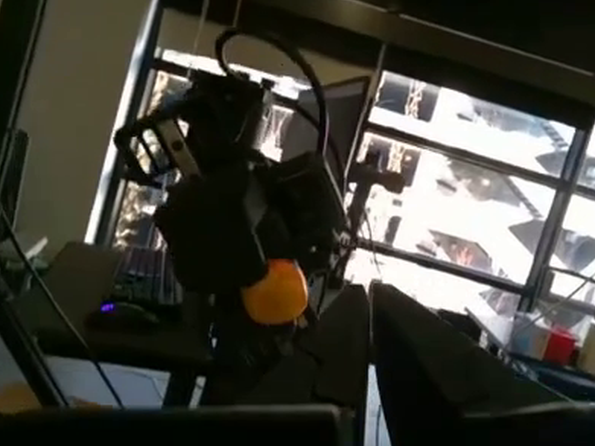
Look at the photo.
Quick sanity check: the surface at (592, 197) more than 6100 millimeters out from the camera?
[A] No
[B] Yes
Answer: A
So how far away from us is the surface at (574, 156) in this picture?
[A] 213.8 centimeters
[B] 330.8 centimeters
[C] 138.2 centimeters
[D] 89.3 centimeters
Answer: B
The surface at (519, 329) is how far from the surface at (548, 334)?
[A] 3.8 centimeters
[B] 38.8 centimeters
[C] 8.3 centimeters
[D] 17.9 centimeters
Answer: D
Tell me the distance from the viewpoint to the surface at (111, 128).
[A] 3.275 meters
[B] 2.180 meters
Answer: A
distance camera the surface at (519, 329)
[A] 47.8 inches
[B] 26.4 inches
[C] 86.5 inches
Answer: C
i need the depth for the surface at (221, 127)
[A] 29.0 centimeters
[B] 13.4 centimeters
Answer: A
